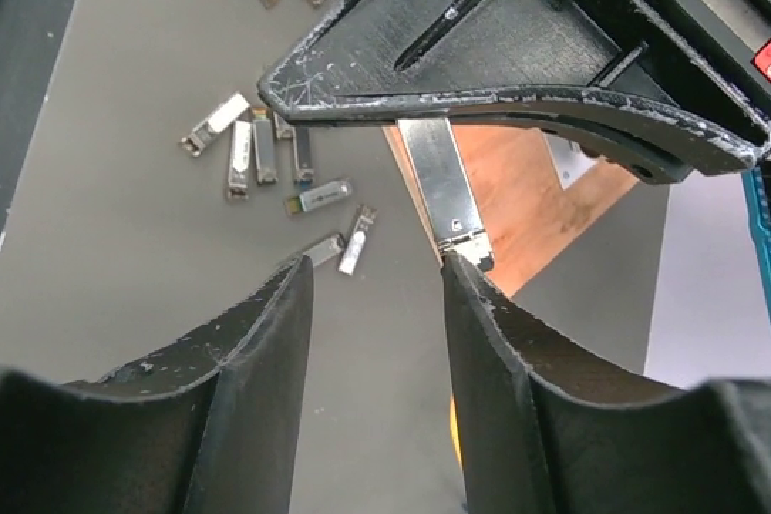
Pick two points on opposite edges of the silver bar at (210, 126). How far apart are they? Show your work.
Real span ≈ 5.3 cm
Edge pixels: (188, 149), (242, 97)
Span in the image = √((242 - 188)² + (149 - 97)²) = 75 px
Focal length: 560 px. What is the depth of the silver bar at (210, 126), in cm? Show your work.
Depth = focal length · real span / span in the image = 560 · 5.3 / 75 = 39.6 cm
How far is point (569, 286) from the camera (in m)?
0.616
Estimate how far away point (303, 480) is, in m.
0.434
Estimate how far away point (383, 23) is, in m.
0.142
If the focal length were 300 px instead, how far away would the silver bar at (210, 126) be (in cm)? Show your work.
Depth = focal length · real span / span in the image = 300 · 5.3 / 75 = 21.2 cm
